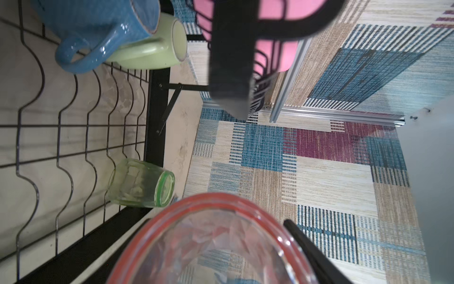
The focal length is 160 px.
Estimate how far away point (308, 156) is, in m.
0.734
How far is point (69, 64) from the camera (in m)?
0.162
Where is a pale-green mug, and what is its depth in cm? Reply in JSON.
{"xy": [158, 52], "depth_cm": 22.9}
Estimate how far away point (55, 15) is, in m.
0.155
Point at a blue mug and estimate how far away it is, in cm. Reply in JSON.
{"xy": [95, 25], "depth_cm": 15.7}
